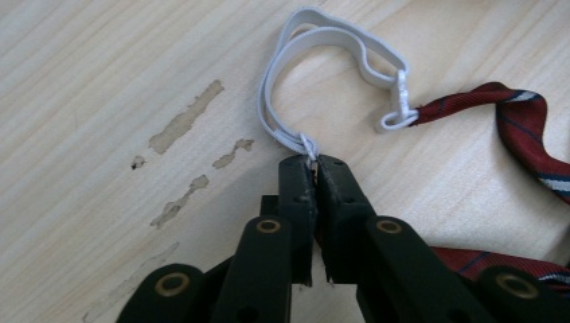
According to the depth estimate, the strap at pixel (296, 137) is 3.9 inches from the camera.
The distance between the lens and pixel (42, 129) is 4.8 inches.
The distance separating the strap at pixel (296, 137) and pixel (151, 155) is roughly 2.4 inches.
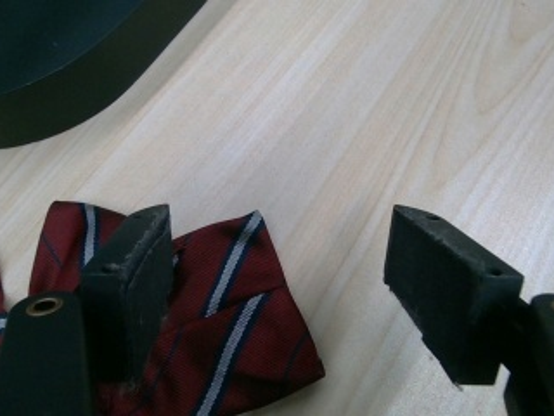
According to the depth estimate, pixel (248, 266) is 5.2 inches from the camera.
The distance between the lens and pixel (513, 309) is 2.8 inches.
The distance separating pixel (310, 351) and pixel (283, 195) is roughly 2.3 inches.
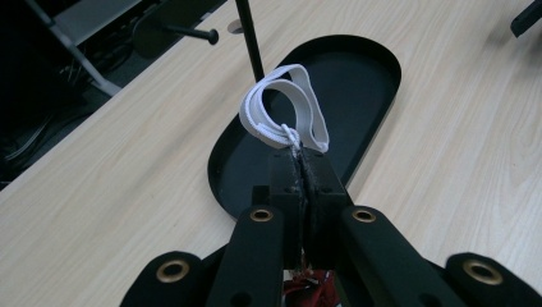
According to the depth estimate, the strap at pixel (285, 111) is 14.5 inches from the camera.
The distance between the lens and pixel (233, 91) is 16.2 inches.
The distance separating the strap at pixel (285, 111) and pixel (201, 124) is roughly 4.7 inches.
